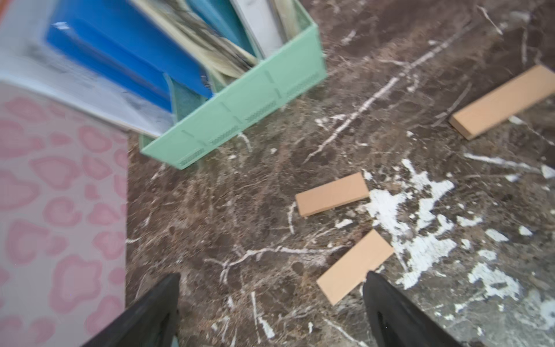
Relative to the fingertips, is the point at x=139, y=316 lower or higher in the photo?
Lower.

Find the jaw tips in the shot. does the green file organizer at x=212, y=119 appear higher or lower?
Higher.

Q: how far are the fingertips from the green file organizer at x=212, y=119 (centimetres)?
27.7 cm.

